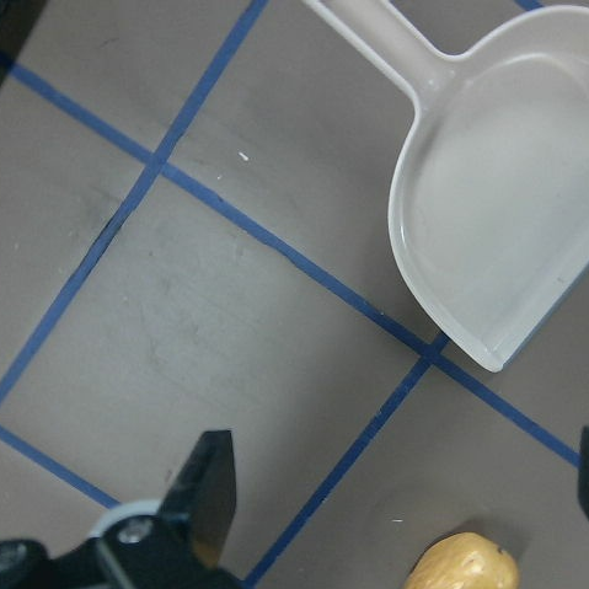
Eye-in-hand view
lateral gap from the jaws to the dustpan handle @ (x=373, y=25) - Left: 0.4 inches.
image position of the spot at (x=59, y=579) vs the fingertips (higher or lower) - Lower.
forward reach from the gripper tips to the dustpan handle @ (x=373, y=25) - 8.5 inches.
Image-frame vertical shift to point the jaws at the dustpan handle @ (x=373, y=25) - Up.
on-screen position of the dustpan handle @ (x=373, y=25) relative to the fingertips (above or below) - Above.
